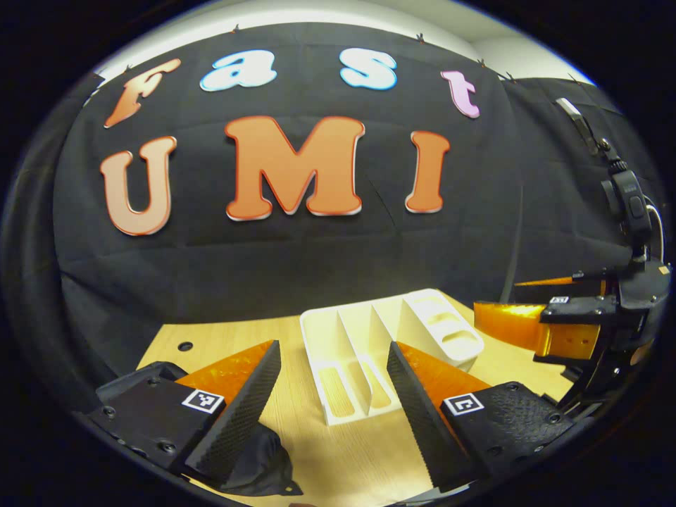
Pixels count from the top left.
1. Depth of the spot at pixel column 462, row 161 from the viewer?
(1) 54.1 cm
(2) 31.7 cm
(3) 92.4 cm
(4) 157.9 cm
(1) 54.1 cm
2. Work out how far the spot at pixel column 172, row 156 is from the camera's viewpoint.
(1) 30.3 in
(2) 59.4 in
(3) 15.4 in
(3) 15.4 in
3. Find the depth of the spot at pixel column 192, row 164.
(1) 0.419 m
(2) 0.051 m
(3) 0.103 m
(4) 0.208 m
(1) 0.419 m
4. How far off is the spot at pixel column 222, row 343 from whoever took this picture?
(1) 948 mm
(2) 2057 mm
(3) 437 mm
(3) 437 mm
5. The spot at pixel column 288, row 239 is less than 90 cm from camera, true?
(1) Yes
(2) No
(1) Yes
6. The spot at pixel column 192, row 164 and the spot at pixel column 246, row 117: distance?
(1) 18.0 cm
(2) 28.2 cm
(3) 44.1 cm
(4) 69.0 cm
(1) 18.0 cm
